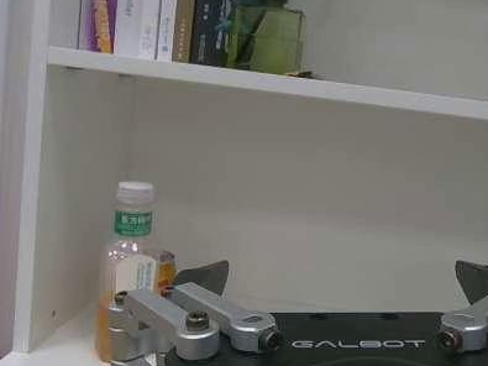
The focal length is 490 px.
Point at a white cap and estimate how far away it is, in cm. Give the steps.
Pixel: (131, 192)
Opposite edges: (116, 193), (153, 193)
Size in pixels = 153 - 116 = 37 px
True size ≈ 4.0 cm
Depth = focal length * true size / size in pixels = 490 * 4.0 / 37 = 53.0 cm
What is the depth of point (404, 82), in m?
0.745
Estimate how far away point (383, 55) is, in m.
0.743
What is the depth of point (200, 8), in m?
0.556
